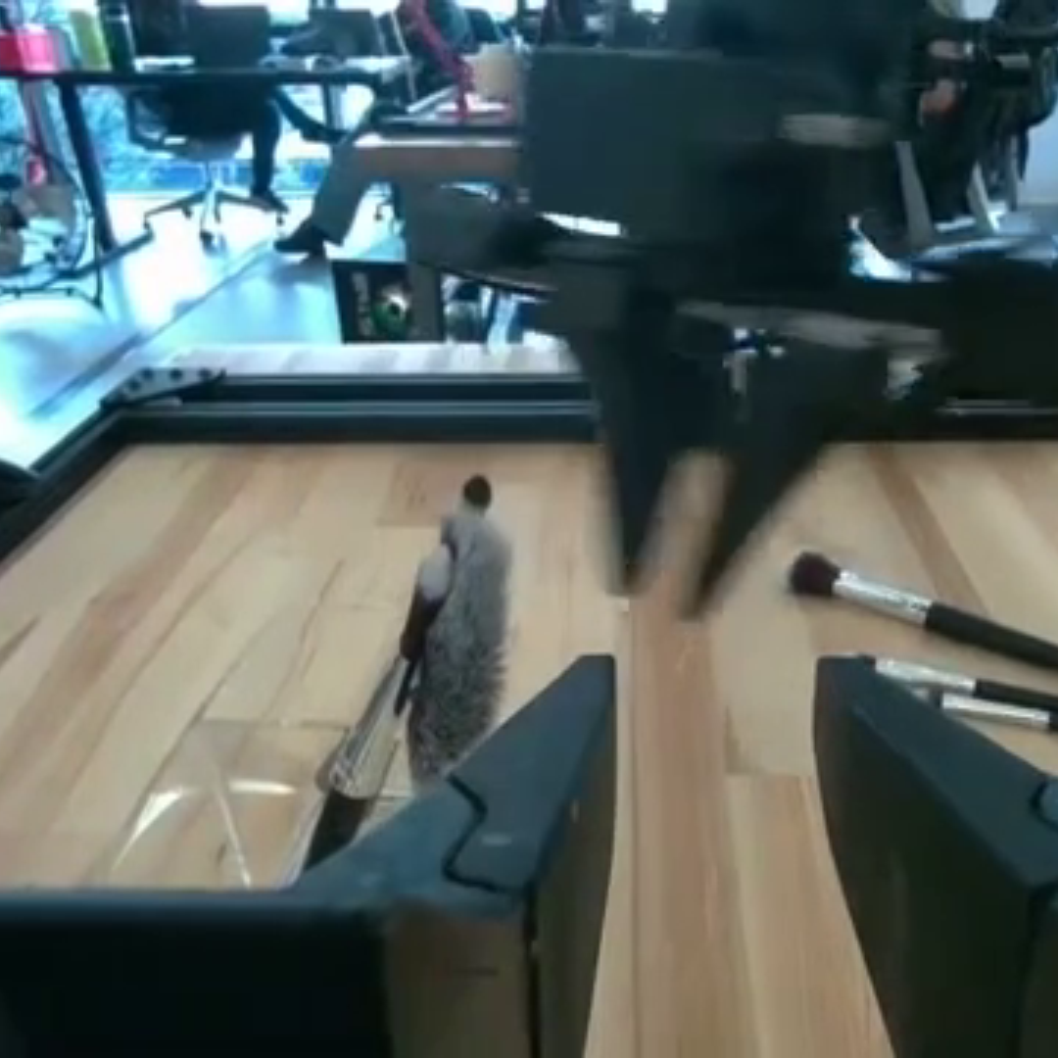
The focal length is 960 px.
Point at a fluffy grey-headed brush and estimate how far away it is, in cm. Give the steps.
Location: (462, 656)
Opposite edges: (433, 626), (505, 639)
Size in the image = sqrt((505 - 433)^2 + (639 - 626)^2) = 73 px
Real size ≈ 1.7 cm
Depth = focal length * real size / size in the image = 960 * 1.7 / 73 = 22.4 cm
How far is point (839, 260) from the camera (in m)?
0.203
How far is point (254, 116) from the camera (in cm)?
352.9
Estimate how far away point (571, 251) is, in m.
0.234
